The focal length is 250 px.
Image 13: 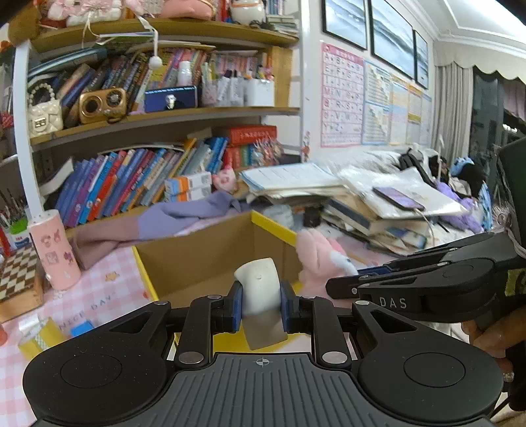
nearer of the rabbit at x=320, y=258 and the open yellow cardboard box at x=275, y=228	rabbit
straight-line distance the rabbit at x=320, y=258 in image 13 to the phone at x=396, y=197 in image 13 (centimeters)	46.0
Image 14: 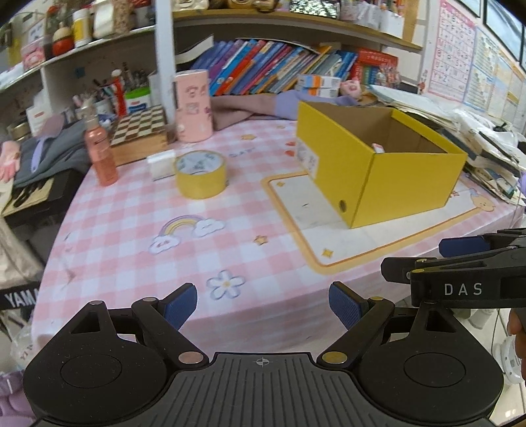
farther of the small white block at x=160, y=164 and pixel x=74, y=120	pixel x=74, y=120
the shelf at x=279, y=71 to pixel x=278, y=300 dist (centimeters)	74.9
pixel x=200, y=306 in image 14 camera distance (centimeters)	24.1
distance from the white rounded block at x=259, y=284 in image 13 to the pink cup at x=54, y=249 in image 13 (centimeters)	49.5
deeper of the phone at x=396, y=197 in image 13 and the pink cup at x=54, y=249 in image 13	phone
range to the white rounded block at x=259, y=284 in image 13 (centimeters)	13.2
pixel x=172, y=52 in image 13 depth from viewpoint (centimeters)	58.6
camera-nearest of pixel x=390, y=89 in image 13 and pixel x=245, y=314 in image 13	pixel x=245, y=314 in image 13
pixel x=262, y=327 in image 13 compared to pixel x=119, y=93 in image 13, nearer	pixel x=262, y=327 in image 13
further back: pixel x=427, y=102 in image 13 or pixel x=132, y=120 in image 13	pixel x=427, y=102 in image 13
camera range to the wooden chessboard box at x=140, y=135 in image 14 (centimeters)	45.8
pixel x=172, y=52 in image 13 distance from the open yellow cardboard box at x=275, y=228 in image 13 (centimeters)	64.9
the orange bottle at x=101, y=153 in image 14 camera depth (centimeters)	35.6
